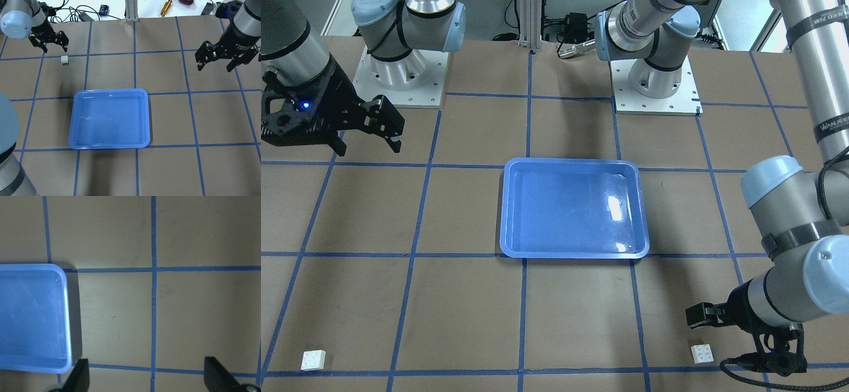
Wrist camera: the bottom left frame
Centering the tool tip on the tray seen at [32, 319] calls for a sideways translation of 26.0 cm to the left.
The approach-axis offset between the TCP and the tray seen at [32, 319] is 31.0 cm.
